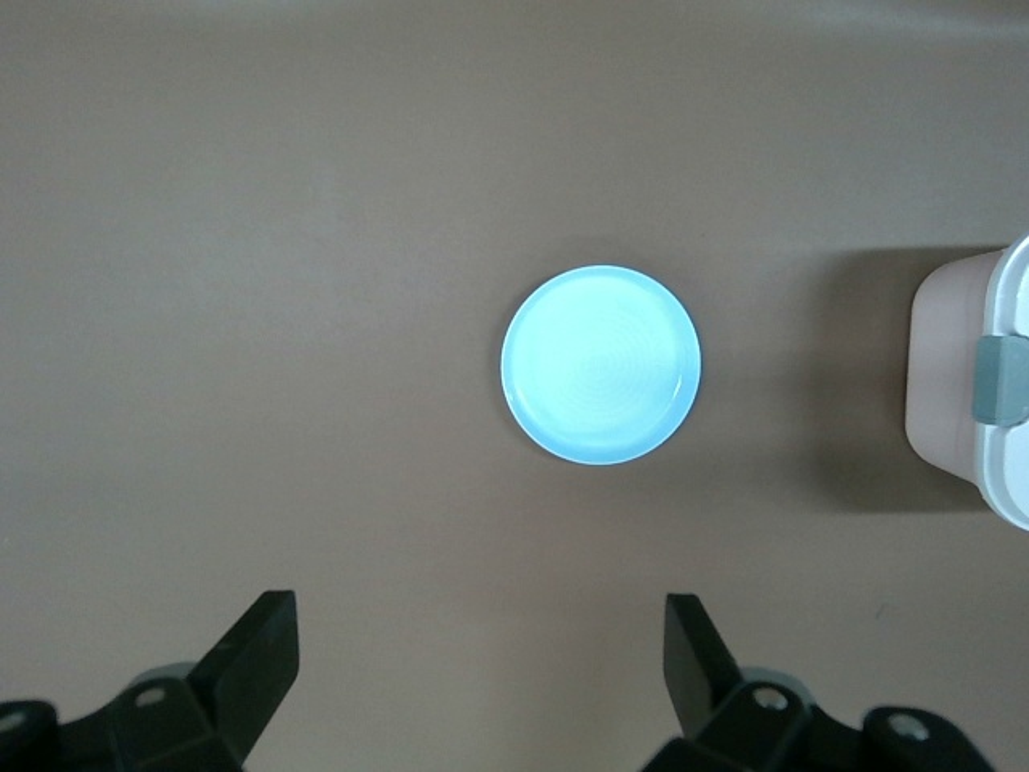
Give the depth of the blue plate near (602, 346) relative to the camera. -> Somewhere near 0.592 m.
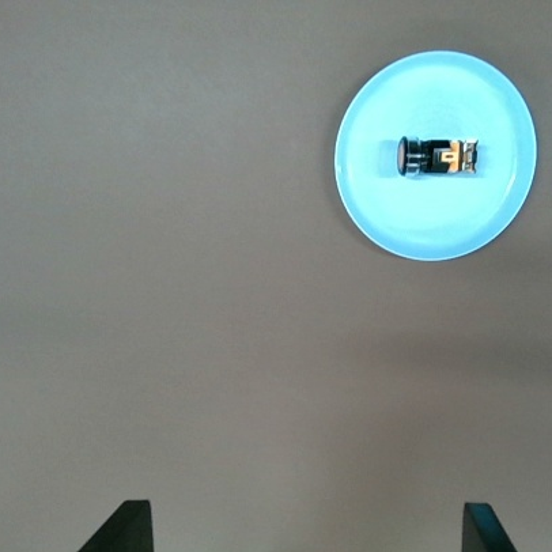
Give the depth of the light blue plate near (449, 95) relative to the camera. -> Somewhere near 0.482 m.
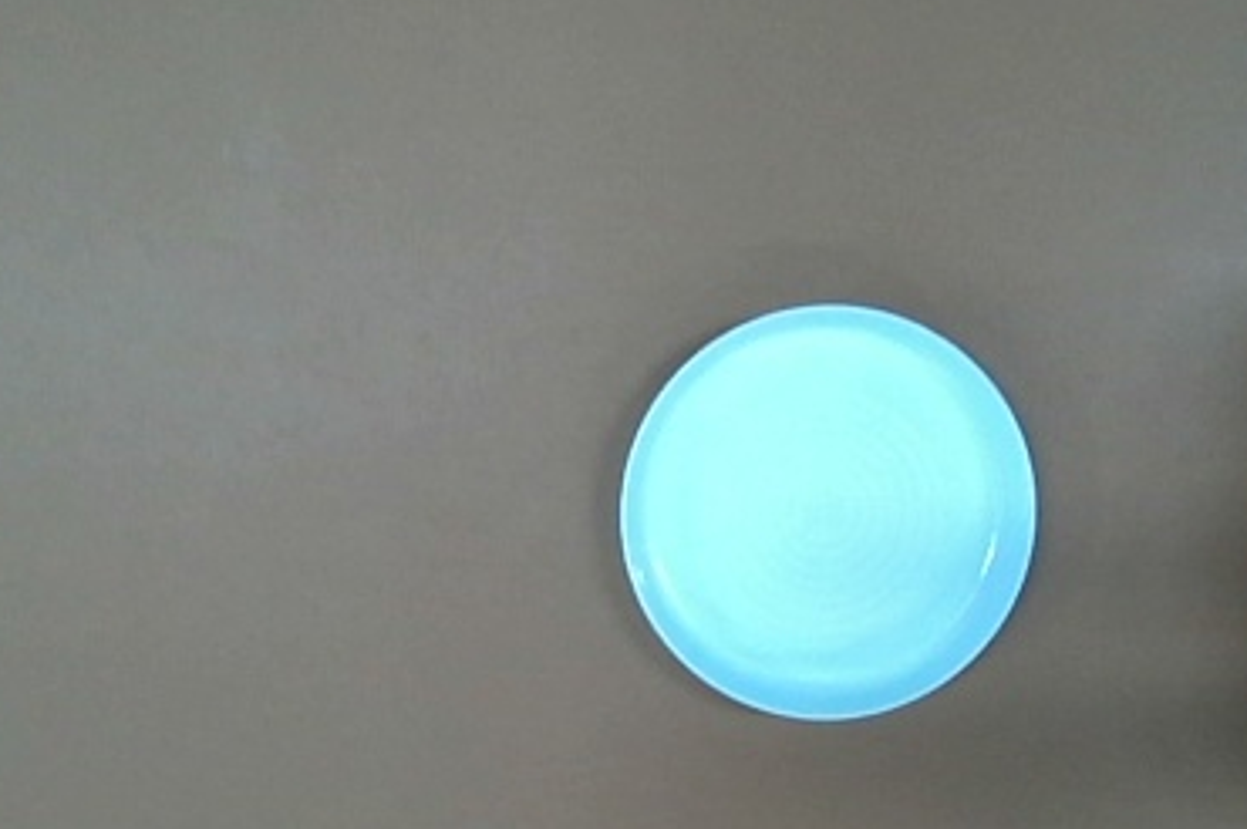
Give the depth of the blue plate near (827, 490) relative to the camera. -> Somewhere near 0.597 m.
